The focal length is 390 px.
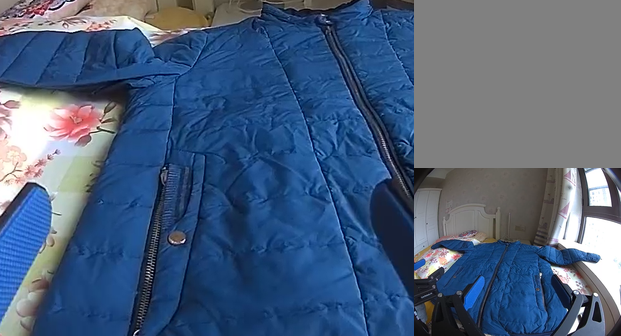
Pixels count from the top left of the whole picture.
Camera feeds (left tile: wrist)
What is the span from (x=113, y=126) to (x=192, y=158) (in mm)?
127

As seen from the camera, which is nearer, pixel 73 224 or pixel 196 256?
pixel 196 256

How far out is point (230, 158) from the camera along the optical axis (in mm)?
311

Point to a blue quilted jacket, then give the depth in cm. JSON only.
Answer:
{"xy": [307, 140], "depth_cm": 31.1}

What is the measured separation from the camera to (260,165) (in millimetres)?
296

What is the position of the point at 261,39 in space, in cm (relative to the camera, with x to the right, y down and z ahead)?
(7.5, -17.3, 50.4)

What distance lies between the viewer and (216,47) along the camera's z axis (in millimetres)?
502

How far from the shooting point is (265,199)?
0.27 m

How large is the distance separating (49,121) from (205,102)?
180 millimetres

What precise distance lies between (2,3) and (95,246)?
53.12 inches

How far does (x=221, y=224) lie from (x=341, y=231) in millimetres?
78

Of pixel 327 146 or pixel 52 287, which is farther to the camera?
pixel 327 146

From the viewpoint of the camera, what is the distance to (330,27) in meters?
0.51

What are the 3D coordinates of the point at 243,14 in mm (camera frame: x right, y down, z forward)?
(109, -448, 1073)

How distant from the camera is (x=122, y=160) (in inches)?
12.90

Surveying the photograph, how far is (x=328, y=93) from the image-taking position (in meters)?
0.38

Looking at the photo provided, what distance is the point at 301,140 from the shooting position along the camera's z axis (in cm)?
31.1

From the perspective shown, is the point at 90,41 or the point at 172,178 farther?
the point at 90,41
